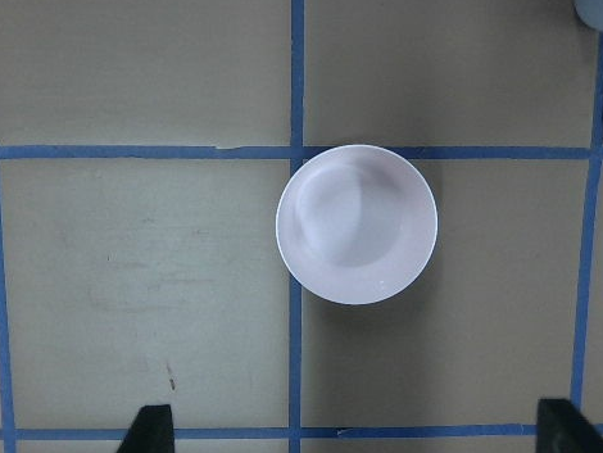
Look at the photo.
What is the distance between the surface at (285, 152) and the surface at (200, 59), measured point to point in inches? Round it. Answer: 4 inches
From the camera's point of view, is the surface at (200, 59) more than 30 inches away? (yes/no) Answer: no
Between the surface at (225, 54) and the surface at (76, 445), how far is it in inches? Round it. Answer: 14 inches
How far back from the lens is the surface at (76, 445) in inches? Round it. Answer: 20 inches
